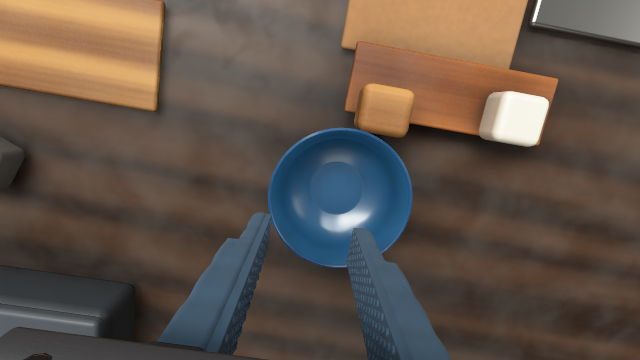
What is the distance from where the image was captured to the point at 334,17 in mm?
250

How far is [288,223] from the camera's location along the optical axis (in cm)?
25.1

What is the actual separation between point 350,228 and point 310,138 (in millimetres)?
87

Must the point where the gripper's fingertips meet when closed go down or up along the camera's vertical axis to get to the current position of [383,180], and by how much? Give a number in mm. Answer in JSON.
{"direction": "up", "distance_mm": 36}

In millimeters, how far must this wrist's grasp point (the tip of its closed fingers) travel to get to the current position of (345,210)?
74

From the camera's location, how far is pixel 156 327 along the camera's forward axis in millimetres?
299

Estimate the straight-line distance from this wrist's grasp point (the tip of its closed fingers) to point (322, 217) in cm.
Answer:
6.7

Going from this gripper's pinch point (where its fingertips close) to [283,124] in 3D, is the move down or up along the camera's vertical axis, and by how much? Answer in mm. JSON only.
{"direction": "up", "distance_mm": 80}

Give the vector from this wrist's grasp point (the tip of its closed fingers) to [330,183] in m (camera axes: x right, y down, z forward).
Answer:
(0.015, -0.033, 0.063)

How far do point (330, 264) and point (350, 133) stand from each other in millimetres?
94

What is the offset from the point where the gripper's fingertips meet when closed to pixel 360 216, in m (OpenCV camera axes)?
(0.039, -0.007, 0.065)

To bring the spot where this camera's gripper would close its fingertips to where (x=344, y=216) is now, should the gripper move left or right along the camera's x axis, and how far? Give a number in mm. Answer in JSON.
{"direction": "right", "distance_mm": 26}

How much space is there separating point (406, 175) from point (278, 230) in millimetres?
96

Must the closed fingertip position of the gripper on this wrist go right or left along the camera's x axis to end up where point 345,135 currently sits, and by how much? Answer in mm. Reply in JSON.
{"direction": "right", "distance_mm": 24}

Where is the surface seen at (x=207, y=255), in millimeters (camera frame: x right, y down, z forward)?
(-96, 64, 286)

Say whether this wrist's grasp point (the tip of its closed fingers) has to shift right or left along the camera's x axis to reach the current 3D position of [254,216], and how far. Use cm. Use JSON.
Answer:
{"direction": "left", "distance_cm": 3.1}

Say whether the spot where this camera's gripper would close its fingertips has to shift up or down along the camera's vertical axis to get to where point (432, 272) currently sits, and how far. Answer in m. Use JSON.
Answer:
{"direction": "down", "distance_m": 0.045}

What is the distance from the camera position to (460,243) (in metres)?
0.29

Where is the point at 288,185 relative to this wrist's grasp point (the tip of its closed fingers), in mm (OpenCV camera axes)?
(-18, -32, 53)

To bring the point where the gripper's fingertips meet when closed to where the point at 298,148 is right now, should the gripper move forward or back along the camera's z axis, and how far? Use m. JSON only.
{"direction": "forward", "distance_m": 0.023}
